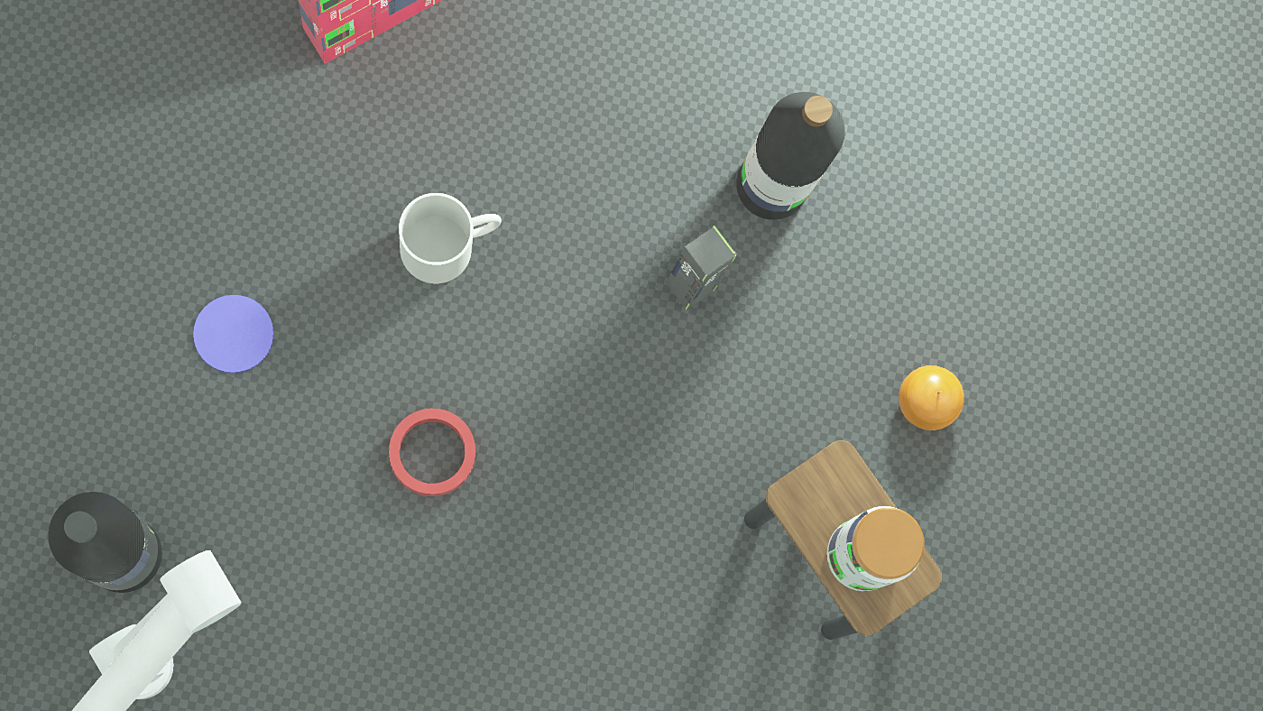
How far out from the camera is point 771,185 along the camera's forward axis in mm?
2431

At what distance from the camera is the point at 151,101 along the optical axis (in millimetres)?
2518

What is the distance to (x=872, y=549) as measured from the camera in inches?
85.56

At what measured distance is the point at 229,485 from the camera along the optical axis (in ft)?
8.019

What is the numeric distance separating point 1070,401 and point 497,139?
0.760 meters

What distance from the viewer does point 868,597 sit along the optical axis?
2306 mm

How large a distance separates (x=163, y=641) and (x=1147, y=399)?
1205mm

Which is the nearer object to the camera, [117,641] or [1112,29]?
[117,641]

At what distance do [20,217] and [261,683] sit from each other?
2.011ft

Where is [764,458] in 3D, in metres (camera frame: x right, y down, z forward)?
(0.158, 0.122, 2.510)

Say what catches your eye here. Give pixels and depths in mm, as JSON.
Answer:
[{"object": "mug", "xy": [439, 236], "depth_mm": 2517}, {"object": "jar", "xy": [875, 549], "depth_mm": 2173}]

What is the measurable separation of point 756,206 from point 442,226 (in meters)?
0.375

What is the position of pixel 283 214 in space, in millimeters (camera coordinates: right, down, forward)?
(-412, -167, 2508)

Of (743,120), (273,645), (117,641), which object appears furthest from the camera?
(743,120)

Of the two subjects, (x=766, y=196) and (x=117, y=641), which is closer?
(x=117, y=641)

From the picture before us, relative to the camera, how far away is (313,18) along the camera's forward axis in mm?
2423

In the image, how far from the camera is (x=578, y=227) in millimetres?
2539

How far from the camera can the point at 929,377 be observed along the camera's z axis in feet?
8.133
